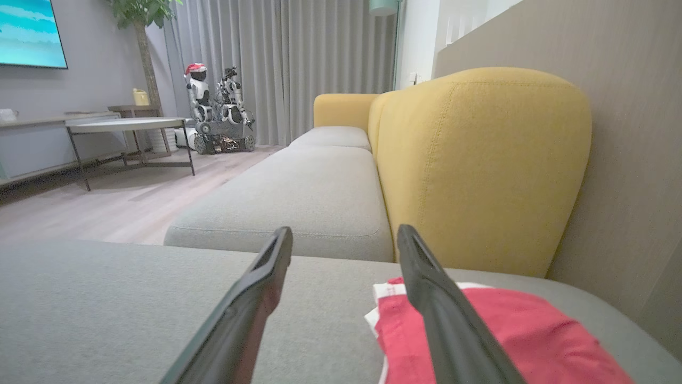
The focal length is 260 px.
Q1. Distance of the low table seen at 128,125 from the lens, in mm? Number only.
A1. 1802

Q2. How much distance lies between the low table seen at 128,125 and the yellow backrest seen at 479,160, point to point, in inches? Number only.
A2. 89.1

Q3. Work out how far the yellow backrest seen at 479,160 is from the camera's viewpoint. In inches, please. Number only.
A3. 17.7

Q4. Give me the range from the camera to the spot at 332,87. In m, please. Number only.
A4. 3.461

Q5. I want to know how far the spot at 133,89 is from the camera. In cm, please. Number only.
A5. 263.5

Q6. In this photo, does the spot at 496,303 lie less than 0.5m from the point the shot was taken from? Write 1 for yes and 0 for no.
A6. 1

